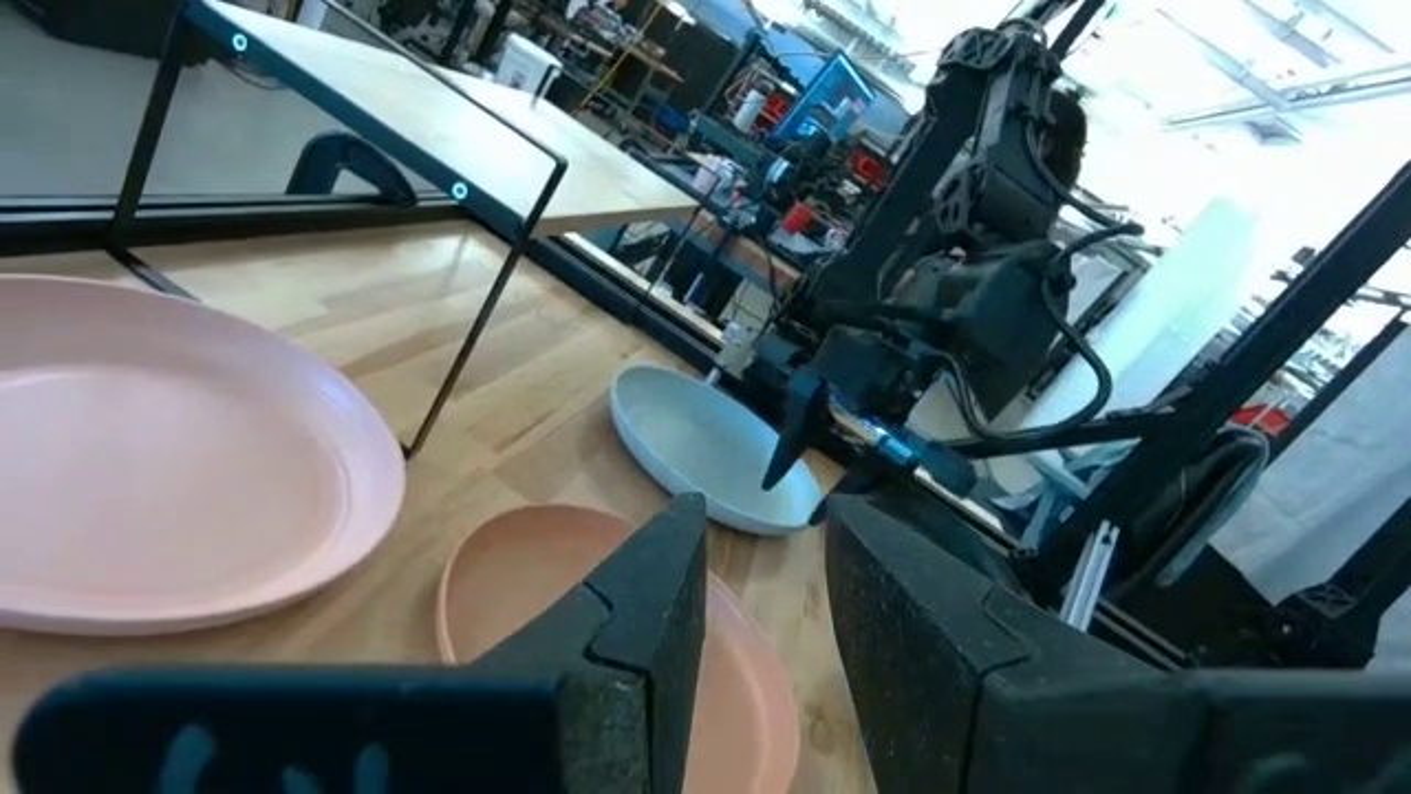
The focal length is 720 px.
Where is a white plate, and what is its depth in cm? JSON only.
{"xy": [693, 433], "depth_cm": 62.6}
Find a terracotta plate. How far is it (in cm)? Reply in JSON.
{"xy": [536, 548], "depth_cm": 38.1}
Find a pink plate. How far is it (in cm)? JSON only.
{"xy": [203, 473], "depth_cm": 30.5}
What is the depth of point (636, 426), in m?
0.57
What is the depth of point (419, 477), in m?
0.38
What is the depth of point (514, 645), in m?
0.06
